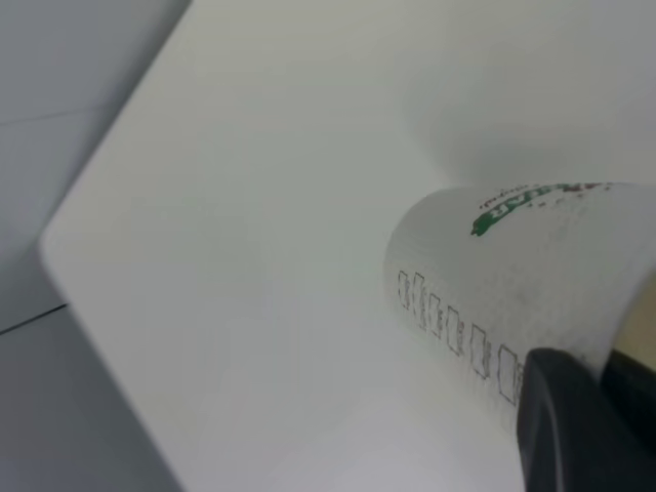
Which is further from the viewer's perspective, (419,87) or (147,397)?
(147,397)

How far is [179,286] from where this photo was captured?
53.1cm

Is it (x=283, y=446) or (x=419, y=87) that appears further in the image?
(x=283, y=446)

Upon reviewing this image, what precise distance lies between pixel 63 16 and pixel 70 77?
0.186ft

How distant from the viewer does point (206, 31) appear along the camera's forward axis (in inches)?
17.09

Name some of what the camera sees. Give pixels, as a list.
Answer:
- cup [511,278]

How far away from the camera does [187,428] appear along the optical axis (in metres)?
0.584

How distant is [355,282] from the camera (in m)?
0.432

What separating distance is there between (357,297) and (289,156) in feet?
0.355

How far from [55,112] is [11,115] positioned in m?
0.035

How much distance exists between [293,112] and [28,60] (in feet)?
0.629

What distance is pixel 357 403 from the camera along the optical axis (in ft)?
1.523

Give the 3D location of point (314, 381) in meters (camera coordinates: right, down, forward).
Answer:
(-0.016, 0.099, 0.481)

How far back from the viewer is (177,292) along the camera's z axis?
1.758 feet

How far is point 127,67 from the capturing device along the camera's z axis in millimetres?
493

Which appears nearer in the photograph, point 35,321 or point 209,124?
point 209,124

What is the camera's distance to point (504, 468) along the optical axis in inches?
16.25

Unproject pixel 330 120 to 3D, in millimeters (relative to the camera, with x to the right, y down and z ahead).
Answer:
(-3, -86, 403)
